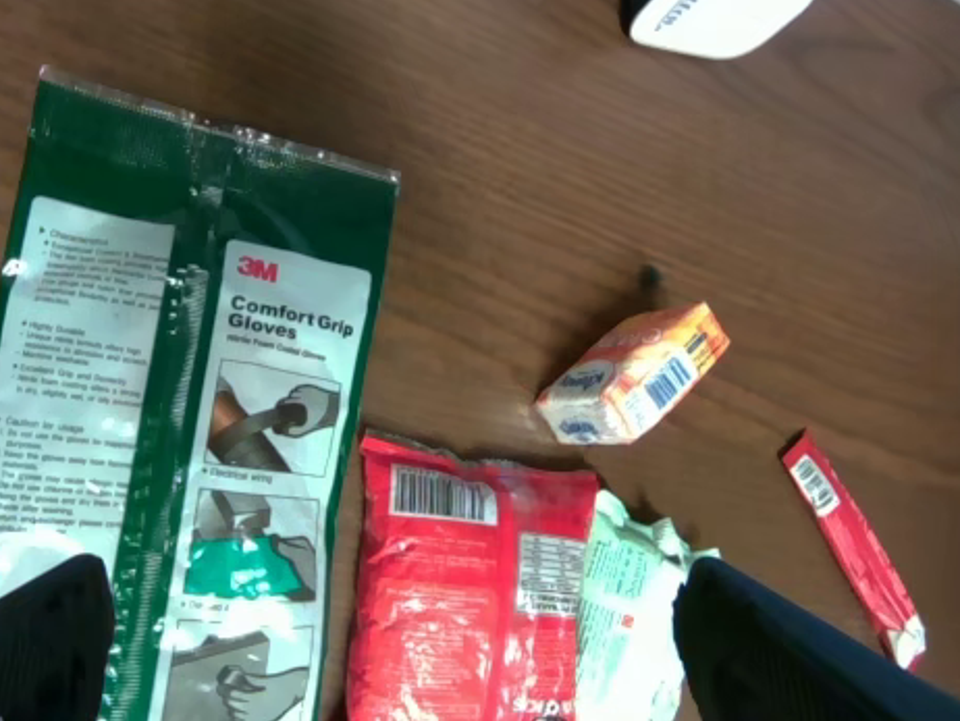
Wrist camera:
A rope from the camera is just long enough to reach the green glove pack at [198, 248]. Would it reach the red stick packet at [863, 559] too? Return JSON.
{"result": "no"}
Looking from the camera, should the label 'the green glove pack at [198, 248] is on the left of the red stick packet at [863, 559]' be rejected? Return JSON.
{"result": "no"}
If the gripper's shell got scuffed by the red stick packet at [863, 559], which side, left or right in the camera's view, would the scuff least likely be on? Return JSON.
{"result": "left"}
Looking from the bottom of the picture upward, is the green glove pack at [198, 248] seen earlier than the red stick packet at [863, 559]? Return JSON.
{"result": "no"}
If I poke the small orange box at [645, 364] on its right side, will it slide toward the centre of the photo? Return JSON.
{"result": "yes"}
